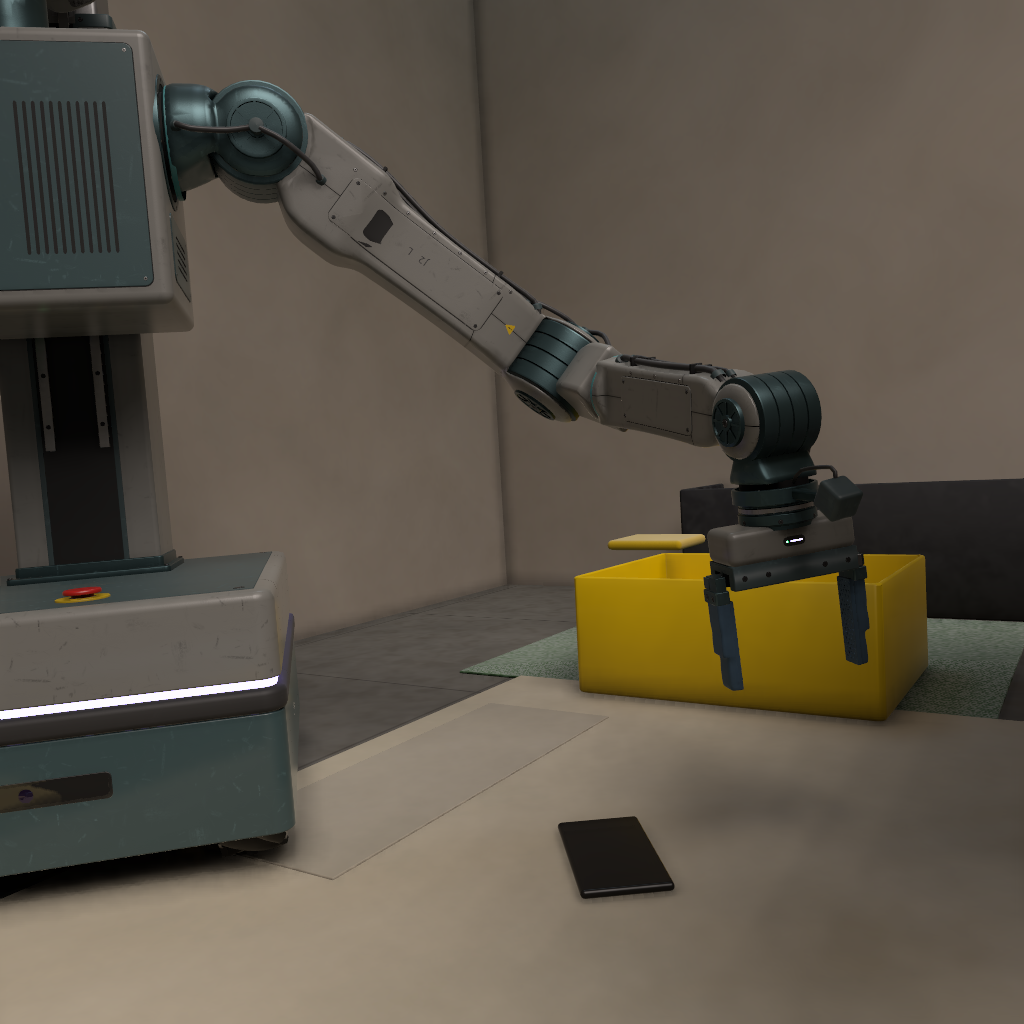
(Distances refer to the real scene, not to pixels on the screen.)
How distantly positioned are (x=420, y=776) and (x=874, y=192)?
176.5 cm

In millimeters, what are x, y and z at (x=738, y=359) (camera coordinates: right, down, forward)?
(574, -386, 2346)

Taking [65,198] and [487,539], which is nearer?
[65,198]

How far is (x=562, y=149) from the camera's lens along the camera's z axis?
2.566m

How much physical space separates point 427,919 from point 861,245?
192.5 centimetres

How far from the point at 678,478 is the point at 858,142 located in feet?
2.967

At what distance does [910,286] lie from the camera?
2118 millimetres

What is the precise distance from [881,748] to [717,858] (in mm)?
370

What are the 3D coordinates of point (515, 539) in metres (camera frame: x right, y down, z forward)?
(0.010, 0.082, 2.751)

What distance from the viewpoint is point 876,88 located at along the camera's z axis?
2.124 metres

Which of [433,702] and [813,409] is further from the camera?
[433,702]

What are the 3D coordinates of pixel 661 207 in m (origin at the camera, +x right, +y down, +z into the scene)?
(0.391, -0.797, 2.424)

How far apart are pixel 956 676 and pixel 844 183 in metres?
1.281

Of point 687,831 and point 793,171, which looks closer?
point 687,831

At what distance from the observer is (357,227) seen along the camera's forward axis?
994 millimetres

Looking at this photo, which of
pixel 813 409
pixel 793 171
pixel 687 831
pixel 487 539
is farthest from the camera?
pixel 487 539

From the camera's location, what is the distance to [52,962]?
2.345ft

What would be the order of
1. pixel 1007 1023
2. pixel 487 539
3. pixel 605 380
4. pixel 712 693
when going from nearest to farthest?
pixel 1007 1023, pixel 605 380, pixel 712 693, pixel 487 539

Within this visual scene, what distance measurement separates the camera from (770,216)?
227.5 centimetres

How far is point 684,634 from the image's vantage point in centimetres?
132.9

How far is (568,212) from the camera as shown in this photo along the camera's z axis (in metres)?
2.571

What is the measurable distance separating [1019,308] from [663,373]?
60.26 inches

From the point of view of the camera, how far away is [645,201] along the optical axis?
2447 millimetres
